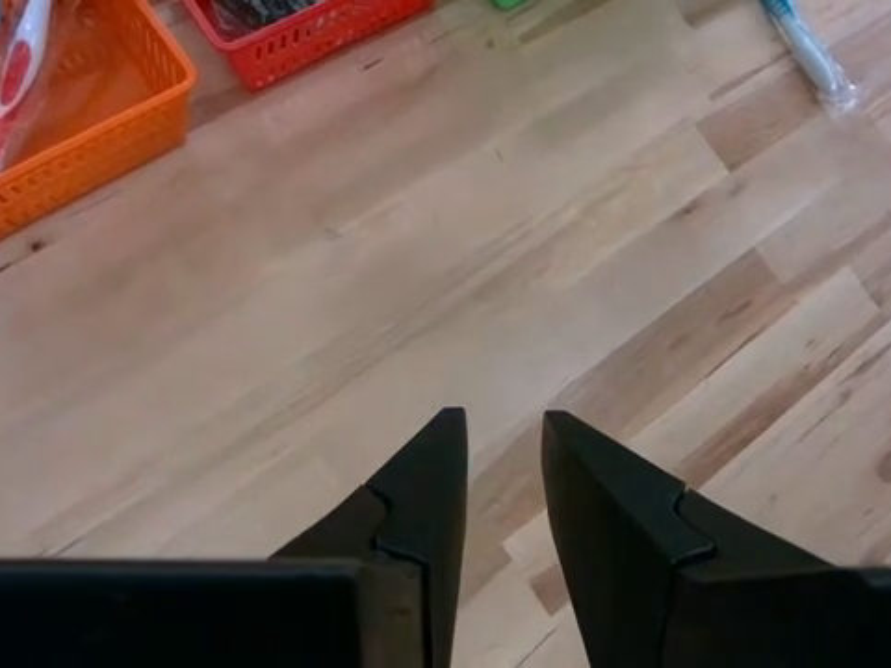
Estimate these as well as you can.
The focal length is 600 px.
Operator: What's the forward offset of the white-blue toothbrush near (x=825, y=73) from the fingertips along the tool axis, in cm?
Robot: Approx. 33.3 cm.
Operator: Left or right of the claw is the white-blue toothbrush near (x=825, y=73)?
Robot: Pretty sure it's right.
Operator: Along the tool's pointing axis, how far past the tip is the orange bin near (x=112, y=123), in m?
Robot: 0.172 m forward.
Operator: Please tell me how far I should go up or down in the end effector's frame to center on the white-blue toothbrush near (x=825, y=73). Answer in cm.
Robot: Go 8.6 cm up.
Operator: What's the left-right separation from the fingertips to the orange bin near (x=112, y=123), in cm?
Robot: About 15.3 cm left.
